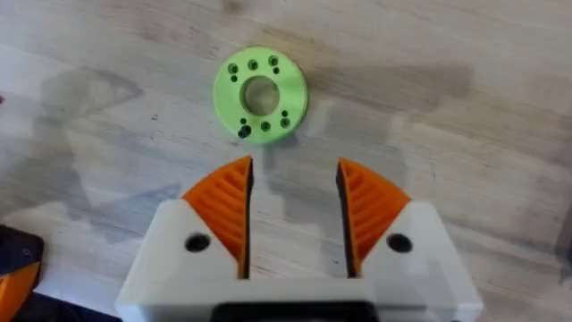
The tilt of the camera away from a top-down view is 12°.
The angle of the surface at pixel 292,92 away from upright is 87°.
